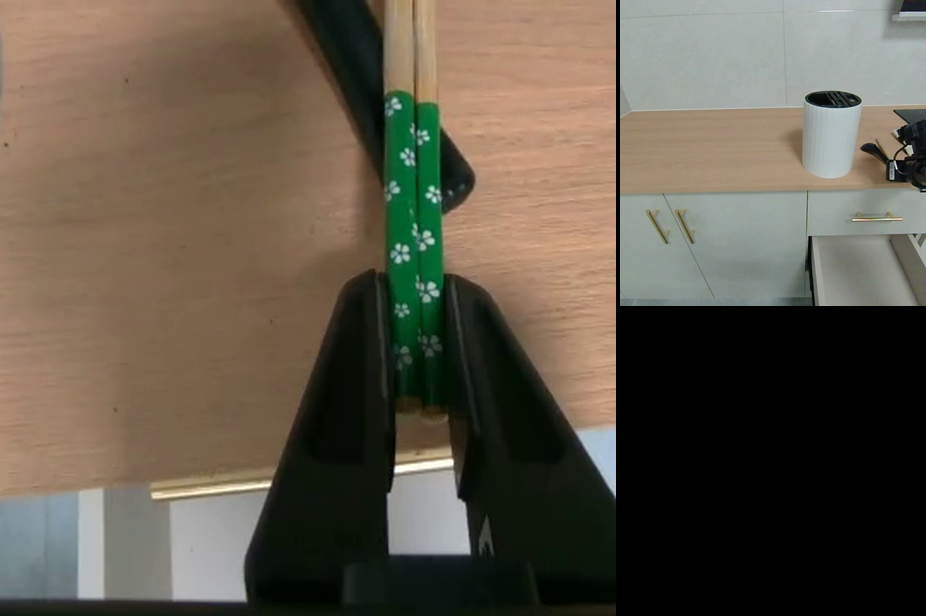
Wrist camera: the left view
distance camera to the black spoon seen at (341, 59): 15.2 cm
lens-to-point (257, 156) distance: 17.1 cm
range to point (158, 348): 15.4 cm
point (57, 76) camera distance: 18.8 cm
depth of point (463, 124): 15.6 cm
